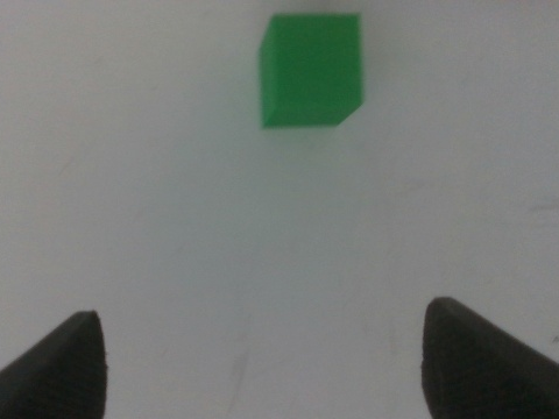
**Who is nearer to the camera, point <227, 16> or point <30, 366>?**
point <30, 366>

**Is the separation between point <425, 348> and the camera under 6.9 centimetres? Reply YES or NO.**
NO

**How far off is point <30, 366> from point <501, 23>? Use centimeters. Leave out the unit.**
37.0

**What is the depth value of point <502, 398>? Use centimeters. Leave out the unit.**
8.6

**So how far is point <502, 398> from point <227, 16>? Use centimeters. Leave out the unit.**
30.2

